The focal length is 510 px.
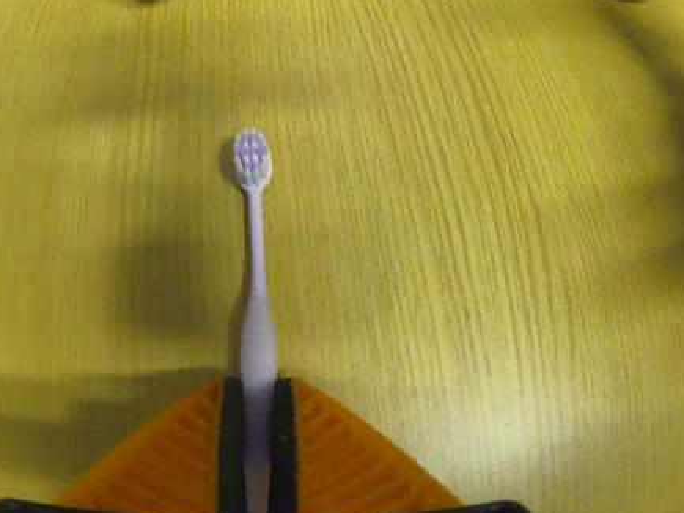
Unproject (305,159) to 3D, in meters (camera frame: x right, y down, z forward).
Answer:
(-0.012, -0.037, 0.170)

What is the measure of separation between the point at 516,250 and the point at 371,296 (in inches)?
2.17

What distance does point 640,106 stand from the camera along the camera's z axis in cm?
20.3

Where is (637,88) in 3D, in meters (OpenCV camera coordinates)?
(0.150, -0.084, 0.206)

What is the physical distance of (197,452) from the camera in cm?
10.3

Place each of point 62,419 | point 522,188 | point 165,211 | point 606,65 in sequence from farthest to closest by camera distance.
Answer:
point 606,65 > point 522,188 > point 165,211 > point 62,419

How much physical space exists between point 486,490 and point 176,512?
0.343 feet

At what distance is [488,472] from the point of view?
5.77 inches

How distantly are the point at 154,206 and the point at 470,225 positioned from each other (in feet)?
0.35

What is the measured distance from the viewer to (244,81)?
0.18m

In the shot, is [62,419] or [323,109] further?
[323,109]

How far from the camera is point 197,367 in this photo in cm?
14.5

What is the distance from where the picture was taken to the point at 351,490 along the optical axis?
0.10 meters

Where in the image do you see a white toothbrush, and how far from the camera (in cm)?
(255,255), 15.4 cm

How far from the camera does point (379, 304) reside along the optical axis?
158 mm

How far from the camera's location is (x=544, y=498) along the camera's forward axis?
0.15m

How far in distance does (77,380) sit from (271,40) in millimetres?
161

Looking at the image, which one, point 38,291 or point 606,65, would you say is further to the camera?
point 606,65
